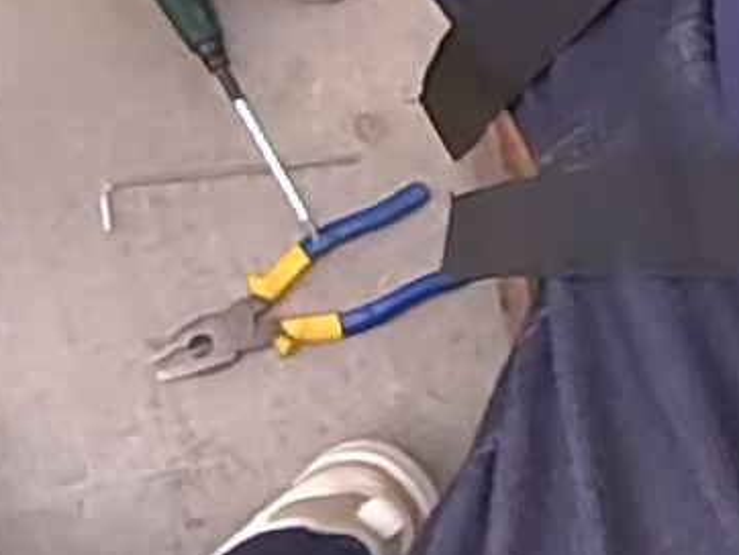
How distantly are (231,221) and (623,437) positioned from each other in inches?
18.83

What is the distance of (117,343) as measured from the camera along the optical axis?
0.835m

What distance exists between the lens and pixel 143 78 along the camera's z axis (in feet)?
2.809

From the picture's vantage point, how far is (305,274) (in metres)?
0.834

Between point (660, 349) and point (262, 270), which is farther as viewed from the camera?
point (262, 270)

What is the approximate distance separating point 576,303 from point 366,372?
0.423 meters

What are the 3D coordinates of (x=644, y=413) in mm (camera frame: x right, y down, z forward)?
(76, 38, 401)

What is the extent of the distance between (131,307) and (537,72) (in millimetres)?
449

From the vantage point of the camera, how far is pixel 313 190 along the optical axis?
84.7cm

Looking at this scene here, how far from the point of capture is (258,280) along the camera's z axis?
32.75 inches

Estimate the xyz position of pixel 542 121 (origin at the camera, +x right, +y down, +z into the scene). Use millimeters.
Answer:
(56, -51, 457)

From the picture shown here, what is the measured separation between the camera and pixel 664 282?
40.1 centimetres

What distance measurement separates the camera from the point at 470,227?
46.8 cm

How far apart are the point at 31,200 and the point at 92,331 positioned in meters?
0.092

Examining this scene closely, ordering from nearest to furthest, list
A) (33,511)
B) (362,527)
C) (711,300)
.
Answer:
(711,300) < (362,527) < (33,511)

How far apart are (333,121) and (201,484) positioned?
237 mm

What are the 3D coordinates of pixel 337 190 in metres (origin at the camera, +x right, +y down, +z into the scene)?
(-0.019, -0.053, 0.848)

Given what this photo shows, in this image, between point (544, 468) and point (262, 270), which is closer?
point (544, 468)

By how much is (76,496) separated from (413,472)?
0.668 ft

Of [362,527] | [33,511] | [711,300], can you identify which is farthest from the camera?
[33,511]

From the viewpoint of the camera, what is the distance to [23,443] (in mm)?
826

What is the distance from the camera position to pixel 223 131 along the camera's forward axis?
854 millimetres
